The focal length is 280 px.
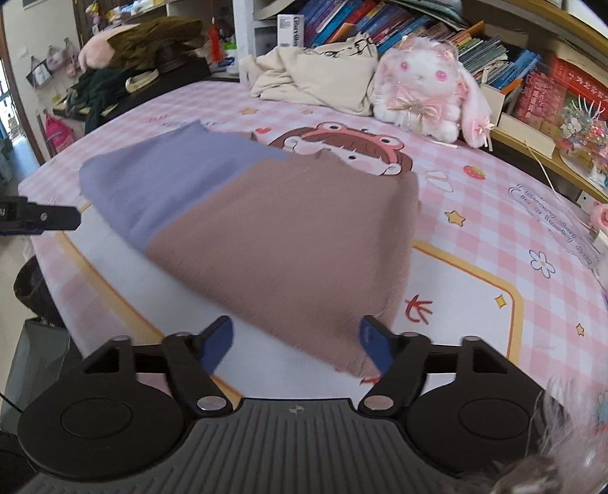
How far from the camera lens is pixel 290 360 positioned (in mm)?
182

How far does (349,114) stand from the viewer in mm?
460

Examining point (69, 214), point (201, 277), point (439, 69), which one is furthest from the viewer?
point (439, 69)

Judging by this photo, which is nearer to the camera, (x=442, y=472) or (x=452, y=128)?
(x=442, y=472)

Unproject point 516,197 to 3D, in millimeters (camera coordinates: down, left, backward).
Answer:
(-79, -321, -310)

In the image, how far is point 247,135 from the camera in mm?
388

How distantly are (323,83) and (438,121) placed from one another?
0.766ft

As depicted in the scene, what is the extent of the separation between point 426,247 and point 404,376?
0.684 feet

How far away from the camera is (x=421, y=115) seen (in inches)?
15.13

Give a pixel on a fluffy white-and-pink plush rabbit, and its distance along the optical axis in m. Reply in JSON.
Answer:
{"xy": [426, 87], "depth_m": 0.348}

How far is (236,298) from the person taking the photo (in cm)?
19.2

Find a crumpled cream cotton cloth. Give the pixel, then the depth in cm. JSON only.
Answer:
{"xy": [315, 80], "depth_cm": 48.3}

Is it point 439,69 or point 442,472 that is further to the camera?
point 439,69

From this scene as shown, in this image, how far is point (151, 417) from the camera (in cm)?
4.7

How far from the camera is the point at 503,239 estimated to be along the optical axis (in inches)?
10.07

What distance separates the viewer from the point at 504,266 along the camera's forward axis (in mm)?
230

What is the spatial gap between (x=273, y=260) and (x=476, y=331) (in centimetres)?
17.3

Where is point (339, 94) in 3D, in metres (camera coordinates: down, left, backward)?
(-0.292, -0.084, -0.461)

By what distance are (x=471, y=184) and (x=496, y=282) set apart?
168 mm
